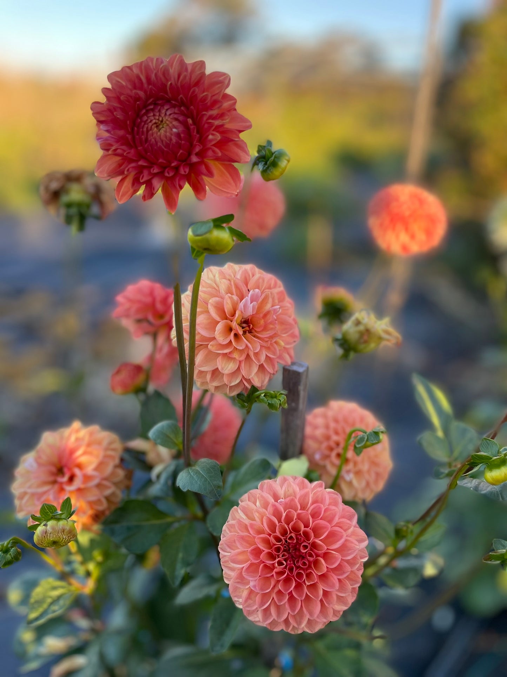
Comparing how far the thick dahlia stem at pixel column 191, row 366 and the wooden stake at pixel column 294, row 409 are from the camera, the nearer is the thick dahlia stem.
